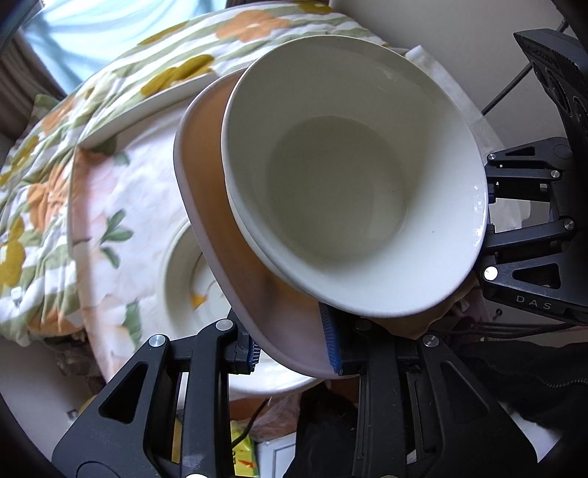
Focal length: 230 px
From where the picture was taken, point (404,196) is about 12.1 centimetres away.
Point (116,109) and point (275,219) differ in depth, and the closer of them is point (275,219).
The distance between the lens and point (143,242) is 23.9 centimetres.
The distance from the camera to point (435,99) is 8.8 centimetres.
